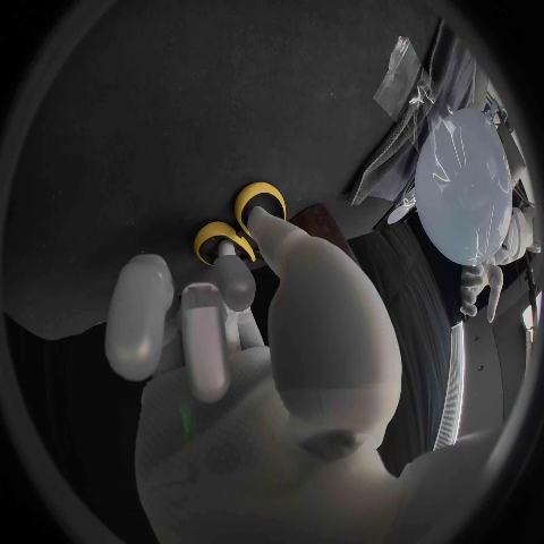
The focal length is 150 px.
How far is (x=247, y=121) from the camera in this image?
7.3 cm

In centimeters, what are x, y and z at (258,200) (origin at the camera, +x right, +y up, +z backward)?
(-0.7, 4.4, -11.4)

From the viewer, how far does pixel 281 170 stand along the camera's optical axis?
0.372 ft

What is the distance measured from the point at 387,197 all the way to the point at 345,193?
6.70 inches

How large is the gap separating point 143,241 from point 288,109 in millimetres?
130

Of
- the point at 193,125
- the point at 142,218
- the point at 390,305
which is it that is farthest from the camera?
the point at 390,305

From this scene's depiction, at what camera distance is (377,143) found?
12.2 cm

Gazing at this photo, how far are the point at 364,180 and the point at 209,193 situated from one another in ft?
0.608

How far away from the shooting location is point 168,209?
0.296 feet

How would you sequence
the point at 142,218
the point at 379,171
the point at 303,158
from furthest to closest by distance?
the point at 379,171, the point at 303,158, the point at 142,218

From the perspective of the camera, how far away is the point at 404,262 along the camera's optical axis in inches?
44.81

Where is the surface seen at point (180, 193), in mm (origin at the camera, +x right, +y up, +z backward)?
(-59, 42, -87)

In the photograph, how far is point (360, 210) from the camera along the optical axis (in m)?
0.252

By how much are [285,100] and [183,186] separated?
0.253ft

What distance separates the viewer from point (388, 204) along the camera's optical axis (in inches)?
11.84

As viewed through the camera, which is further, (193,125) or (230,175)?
(230,175)

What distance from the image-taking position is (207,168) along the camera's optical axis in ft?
0.277

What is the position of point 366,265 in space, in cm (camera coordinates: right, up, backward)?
(63.8, 2.5, -87.0)

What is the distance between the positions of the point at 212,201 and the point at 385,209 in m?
0.424

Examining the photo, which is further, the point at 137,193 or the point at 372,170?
the point at 372,170

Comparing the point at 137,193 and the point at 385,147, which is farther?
the point at 385,147

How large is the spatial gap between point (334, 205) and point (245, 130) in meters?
0.161

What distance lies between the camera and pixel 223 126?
0.069 m
